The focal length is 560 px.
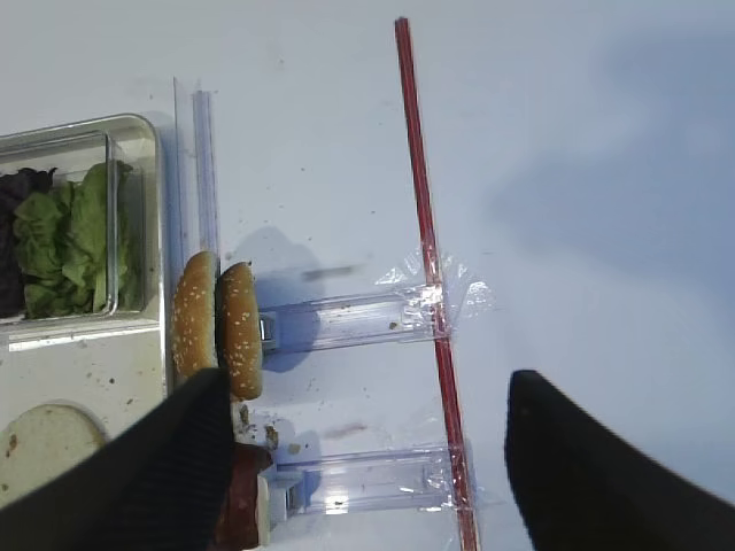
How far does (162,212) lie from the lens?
0.435m

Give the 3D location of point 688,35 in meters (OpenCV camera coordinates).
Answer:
(0.221, -0.156, 0.394)

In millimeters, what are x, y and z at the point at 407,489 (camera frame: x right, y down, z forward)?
(24, 154, 374)

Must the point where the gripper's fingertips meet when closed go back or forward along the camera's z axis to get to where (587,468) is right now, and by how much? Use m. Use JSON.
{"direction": "back", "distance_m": 0.039}

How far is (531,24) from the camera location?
1.364 ft

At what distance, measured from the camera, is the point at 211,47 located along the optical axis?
1.507 feet

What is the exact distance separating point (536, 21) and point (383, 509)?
0.362 meters

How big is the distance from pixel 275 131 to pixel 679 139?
28.9 centimetres

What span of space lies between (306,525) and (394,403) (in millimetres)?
101

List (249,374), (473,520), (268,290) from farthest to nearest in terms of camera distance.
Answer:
(268,290), (473,520), (249,374)

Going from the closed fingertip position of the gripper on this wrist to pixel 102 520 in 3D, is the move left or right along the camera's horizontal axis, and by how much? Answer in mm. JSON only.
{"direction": "left", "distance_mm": 31}

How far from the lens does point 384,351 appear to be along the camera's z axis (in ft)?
1.287

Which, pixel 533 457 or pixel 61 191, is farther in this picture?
pixel 61 191

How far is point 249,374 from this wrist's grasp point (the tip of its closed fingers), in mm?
222

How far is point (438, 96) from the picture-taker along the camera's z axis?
418 millimetres

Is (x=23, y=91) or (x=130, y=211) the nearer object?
(x=130, y=211)

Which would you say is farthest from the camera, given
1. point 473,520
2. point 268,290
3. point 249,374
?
point 268,290

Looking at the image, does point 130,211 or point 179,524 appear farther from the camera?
point 130,211

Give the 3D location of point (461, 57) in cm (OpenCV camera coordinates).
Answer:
(6.8, -15.0, 42.1)

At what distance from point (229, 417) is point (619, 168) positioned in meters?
0.349

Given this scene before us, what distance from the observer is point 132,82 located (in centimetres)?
46.7

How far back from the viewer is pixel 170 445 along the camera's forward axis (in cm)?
8.7

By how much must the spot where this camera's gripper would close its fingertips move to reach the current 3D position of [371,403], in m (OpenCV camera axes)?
(0.001, 0.067, 0.268)

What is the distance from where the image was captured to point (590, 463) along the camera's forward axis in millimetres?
81

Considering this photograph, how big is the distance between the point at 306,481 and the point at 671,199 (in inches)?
12.25

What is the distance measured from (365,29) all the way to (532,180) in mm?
176

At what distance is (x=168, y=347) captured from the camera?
40.4 cm
